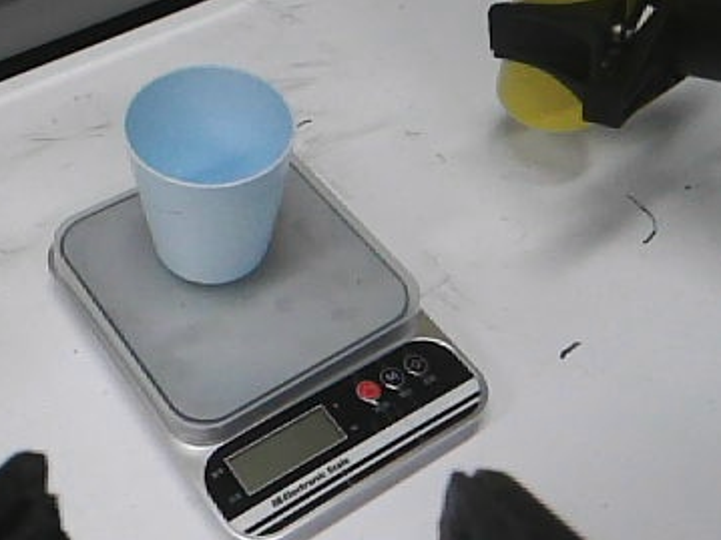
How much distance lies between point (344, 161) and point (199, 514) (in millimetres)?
241

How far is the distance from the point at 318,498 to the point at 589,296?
0.200 meters

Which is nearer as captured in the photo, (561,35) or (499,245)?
(561,35)

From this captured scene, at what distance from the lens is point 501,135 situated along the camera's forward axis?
617 millimetres

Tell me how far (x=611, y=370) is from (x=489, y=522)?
427mm

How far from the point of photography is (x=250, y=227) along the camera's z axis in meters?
0.440

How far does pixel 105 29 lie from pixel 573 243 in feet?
1.077

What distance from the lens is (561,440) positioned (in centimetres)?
48.4

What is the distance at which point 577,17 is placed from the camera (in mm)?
478

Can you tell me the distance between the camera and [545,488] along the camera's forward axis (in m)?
0.466

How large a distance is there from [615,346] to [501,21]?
0.578ft

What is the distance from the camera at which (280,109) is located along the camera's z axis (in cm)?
43.5

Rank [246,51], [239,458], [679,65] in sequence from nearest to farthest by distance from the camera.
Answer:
[239,458] → [679,65] → [246,51]

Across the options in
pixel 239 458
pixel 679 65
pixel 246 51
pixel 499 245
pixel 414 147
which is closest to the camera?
pixel 239 458

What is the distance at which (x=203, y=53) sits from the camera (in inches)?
25.17

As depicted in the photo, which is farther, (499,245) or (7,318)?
(499,245)

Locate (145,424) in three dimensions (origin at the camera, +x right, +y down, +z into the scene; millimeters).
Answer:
(-103, 74, 462)

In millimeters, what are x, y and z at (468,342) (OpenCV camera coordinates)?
(56, 38, 515)

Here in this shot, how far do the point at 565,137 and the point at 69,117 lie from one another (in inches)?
11.92

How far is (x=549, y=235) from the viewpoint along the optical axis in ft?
1.865

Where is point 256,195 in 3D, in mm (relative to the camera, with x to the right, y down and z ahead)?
(-45, -32, 419)

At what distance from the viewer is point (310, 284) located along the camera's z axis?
482 mm

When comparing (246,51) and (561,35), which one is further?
(246,51)
